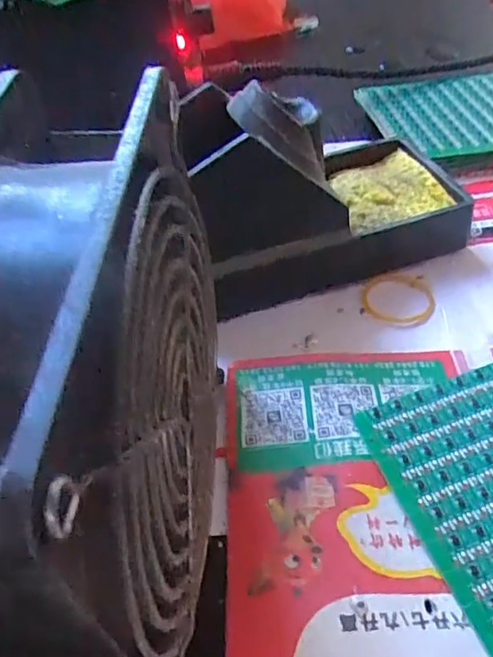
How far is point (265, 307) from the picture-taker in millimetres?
257

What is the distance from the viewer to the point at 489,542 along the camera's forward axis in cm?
16.8

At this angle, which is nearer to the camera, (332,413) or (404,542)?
(404,542)

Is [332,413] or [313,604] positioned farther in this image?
[332,413]

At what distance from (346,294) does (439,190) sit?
68 mm

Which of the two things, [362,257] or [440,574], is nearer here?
[440,574]

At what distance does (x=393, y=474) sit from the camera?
7.28 inches

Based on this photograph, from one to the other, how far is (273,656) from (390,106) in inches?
12.50

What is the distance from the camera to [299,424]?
205 mm

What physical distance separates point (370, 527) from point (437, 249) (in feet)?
0.471

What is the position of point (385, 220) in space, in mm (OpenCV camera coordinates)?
(64, -50, 265)

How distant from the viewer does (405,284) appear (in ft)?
0.852

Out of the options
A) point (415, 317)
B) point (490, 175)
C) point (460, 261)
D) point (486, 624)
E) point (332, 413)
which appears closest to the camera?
point (486, 624)

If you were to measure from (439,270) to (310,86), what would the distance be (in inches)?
6.08

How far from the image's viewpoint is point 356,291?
0.855 feet

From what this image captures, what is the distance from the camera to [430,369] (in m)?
0.220

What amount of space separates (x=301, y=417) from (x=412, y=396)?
4.1 cm

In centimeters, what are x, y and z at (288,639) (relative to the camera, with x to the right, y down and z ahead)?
(1.2, 8.6, 15.2)

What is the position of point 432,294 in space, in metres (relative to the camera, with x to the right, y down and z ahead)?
(0.084, -0.015, 0.254)

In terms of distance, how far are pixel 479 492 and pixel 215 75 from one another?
27.1cm

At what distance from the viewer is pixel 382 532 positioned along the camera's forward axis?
17.5cm

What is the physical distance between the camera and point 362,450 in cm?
19.4

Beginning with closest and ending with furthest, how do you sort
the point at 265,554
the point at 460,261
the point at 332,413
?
1. the point at 265,554
2. the point at 332,413
3. the point at 460,261
